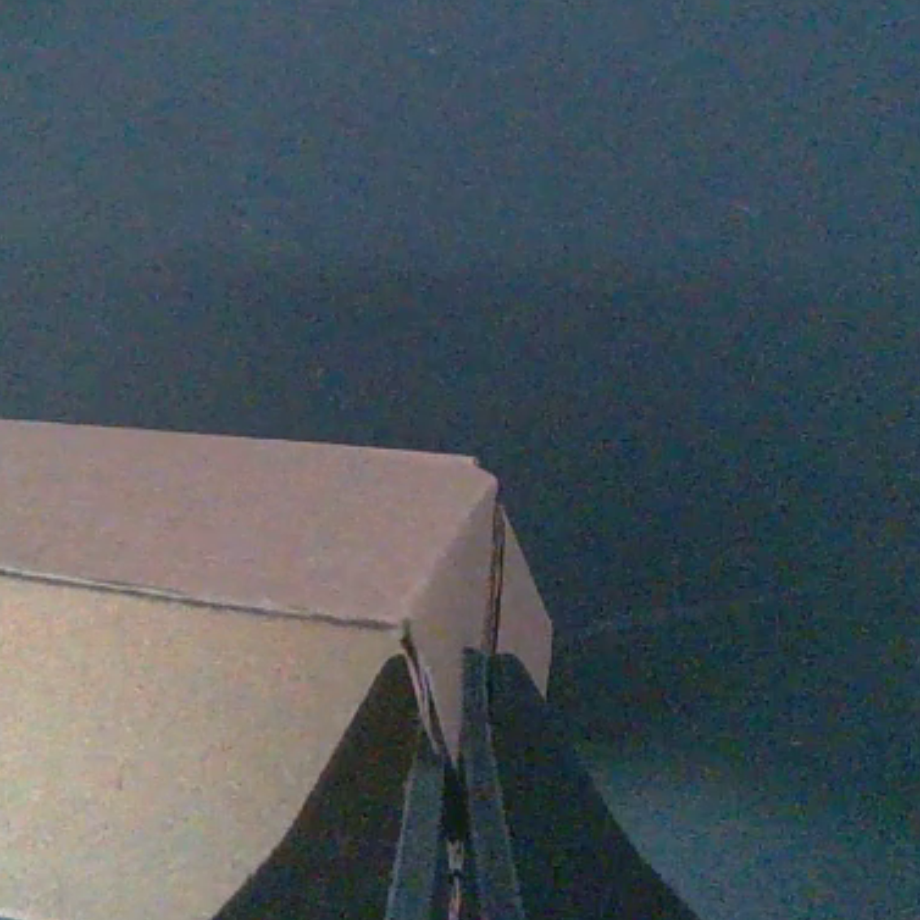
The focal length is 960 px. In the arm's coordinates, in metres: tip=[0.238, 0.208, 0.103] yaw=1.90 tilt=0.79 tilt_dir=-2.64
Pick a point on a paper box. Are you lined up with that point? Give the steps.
Paper box: at (64, 677)
Where the gripper would land, going straight down: (454, 706)
Gap right in the image ≈ -0.046 m
Gap up in the image ≈ 0.003 m
Image right, in the arm's axes = (cos(yaw), sin(yaw)) = (cos(1.90), sin(1.90)) = (-0.323, 0.946)
Image up, in the arm's axes = (-sin(yaw), cos(yaw)) = (-0.946, -0.323)
Move = gap right · image right + gap up · image up = -0.046 · (-0.323, 0.946) + 0.003 · (-0.946, -0.323) = (0.012, -0.044) m
New position = tip + move = (0.238, 0.208) + (0.012, -0.044) = (0.250, 0.164) m
Length of the move = √(0.012² + (-0.044)²) = 0.046 m
Lined up (within 0.02 m)? 0.046 ≥ 0.02, so no
